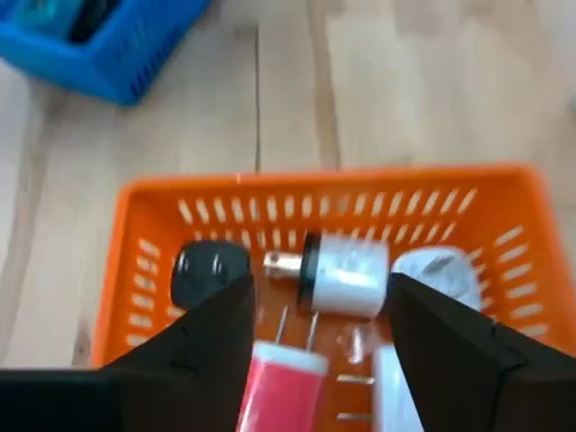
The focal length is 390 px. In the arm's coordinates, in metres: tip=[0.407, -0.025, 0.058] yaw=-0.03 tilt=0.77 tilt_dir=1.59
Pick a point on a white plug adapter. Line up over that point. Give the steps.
White plug adapter: pixel (345, 270)
Spot straight below the gripper: (320, 324)
Error right in the image ≈ 0.010 m
Error up in the image ≈ 0.015 m
Image right, in the arm's axes = (cos(yaw), sin(yaw)) = (cos(-0.03), sin(-0.03)) = (1.000, -0.030)
Image up, in the arm's axes = (-sin(yaw), cos(yaw)) = (0.030, 1.000)
Move = error right × image right + error up × image up = 0.010 × (1.000, -0.030) + 0.015 × (0.030, 1.000) = (0.010, 0.015) m
New position = tip + move = (0.407, -0.025) + (0.010, 0.015) = (0.417, -0.010) m
Length of the move = √(0.010² + 0.015²) = 0.018 m
Lined up to begin with (within 0.02 m)? 0.018 < 0.02, so yes
